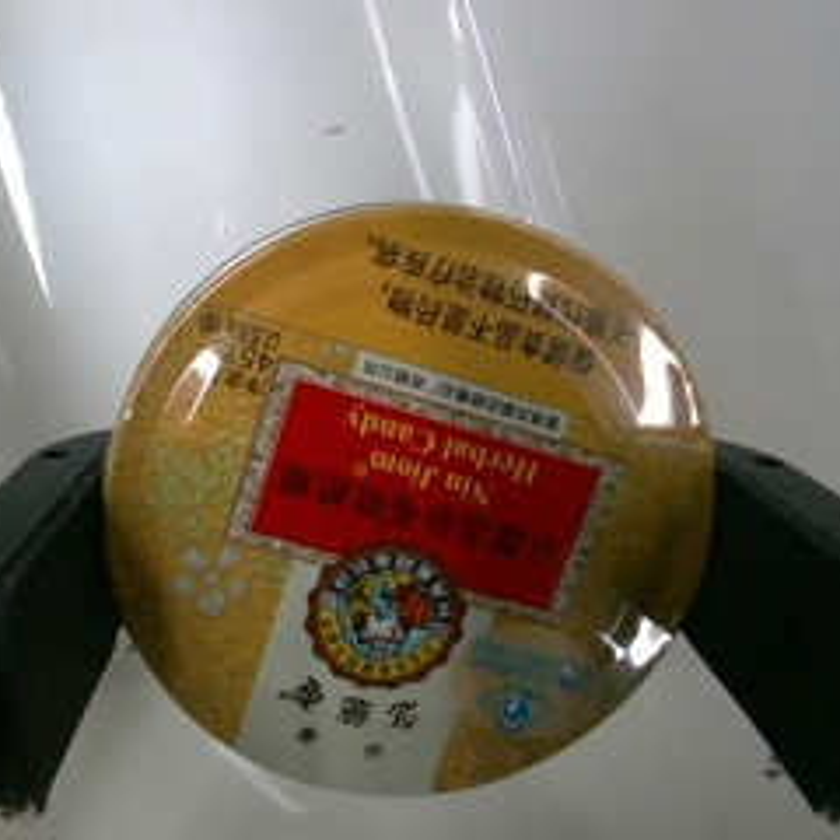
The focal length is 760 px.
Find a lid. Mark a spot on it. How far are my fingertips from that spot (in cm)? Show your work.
Where the fingertips would meet: at (380, 478), depth ≈ 11.2 cm
Lid: at (411, 463), depth ≈ 8.2 cm
Forward = object depth - fingertip depth = 8.2 - 11.2 = -3.0 cm
Right of the fingertips ≈ 0.1 cm
Down from the fingertips ≈ -0.4 cm
Straight-line distance = √(forward² + right² + down²) = √((-3.0)² + 0.1² + (-0.4)²) = 3.0 cm
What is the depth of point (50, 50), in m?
0.18
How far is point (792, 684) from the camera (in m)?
0.08
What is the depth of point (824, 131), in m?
0.20
